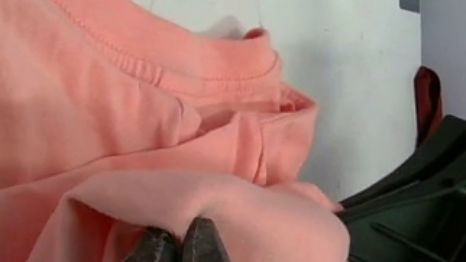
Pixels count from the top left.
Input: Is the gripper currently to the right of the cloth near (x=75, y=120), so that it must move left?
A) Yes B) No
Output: A)
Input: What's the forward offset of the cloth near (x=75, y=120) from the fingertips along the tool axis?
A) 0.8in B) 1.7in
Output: B)
